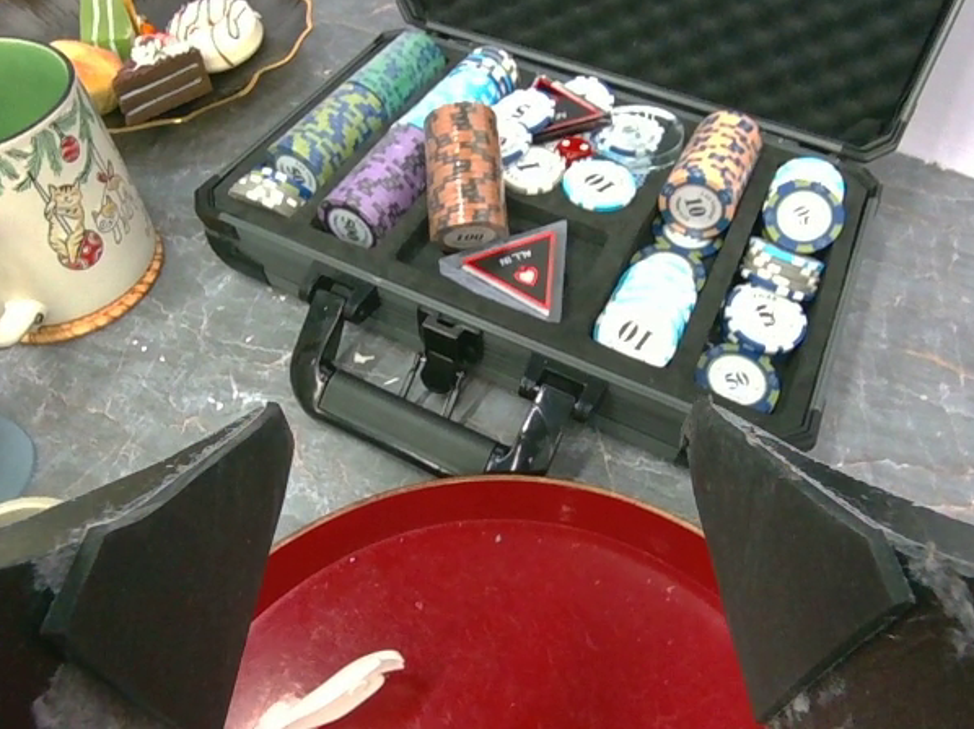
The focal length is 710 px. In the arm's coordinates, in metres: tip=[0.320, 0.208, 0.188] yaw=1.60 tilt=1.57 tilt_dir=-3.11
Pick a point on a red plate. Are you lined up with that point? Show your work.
Red plate: pixel (525, 581)
Spot straight below the gripper: (477, 653)
Offset right in the image ≈ 0.020 m
Offset up in the image ≈ 0.029 m
Image right, in the arm's axes = (cos(yaw), sin(yaw)) = (cos(1.60), sin(1.60)) = (-0.029, 1.000)
Image up, in the arm's axes = (-sin(yaw), cos(yaw)) = (-1.000, -0.029)
Move = offset right × image right + offset up × image up = 0.020 × (-0.029, 1.000) + 0.029 × (-1.000, -0.029) = (-0.030, 0.019) m
New position = tip + move = (0.320, 0.208) + (-0.030, 0.019) = (0.290, 0.227) m
Distance to move = √((-0.030)² + 0.019²) = 0.036 m
Lined up (within 0.02 m)? 0.036 ≥ 0.02, so no
